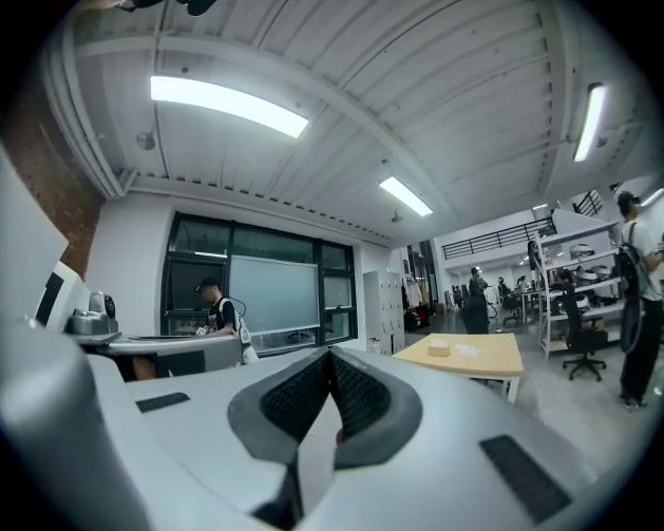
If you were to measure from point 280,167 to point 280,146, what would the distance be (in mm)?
319

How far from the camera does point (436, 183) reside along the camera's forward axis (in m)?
1.961

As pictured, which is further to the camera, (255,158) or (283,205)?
(283,205)

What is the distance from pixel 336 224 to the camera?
3126 millimetres

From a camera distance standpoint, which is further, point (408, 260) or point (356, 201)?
point (408, 260)

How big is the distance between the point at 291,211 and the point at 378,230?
209.6cm

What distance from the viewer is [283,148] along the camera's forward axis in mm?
1463

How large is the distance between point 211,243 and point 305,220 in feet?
5.177

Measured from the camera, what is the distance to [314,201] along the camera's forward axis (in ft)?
8.144

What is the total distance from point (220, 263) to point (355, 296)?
2.697m

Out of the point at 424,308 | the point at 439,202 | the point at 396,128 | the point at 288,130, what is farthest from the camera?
the point at 424,308

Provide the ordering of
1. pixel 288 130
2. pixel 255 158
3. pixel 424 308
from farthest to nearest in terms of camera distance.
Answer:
1. pixel 424 308
2. pixel 255 158
3. pixel 288 130

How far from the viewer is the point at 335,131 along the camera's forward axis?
4.297ft

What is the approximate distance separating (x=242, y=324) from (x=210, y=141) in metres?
2.052

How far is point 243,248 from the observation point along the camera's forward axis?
8.040ft

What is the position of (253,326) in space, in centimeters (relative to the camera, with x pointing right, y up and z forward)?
(-121.6, -94.9, 225.7)

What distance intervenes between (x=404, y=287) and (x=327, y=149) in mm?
3630

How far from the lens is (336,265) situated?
11.909 ft

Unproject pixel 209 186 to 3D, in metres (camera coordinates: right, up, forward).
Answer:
(-1.720, 1.127, 1.814)

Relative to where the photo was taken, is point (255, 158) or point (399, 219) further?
point (399, 219)

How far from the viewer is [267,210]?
2330 millimetres

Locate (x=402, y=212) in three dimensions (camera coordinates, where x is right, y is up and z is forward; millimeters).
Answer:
(1348, 1013, 2849)

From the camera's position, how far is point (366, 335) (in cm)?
314.1
